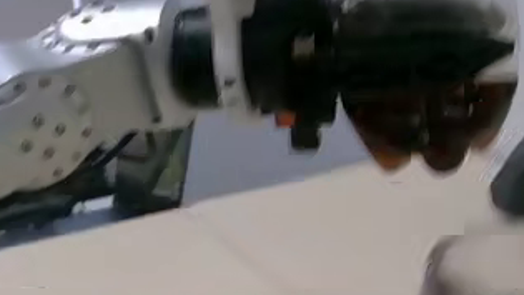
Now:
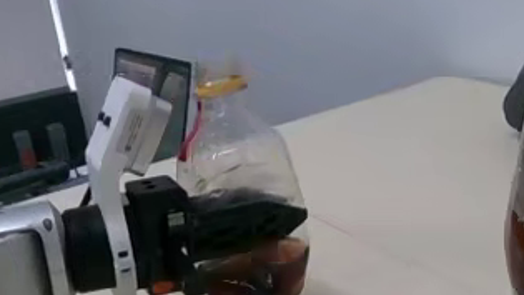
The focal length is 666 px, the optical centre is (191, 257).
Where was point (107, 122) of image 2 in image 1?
moved
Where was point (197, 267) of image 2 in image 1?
moved
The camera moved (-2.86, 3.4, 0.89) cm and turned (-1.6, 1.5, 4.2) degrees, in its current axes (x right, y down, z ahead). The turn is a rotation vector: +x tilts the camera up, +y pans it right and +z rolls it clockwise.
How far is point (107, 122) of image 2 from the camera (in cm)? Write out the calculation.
In image 1: it moved, so can't triangulate
Depth by eye ≈ 33.9 cm
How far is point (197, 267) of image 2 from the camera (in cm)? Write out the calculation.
In image 1: it moved, so can't triangulate
Depth by eye ≈ 37.5 cm
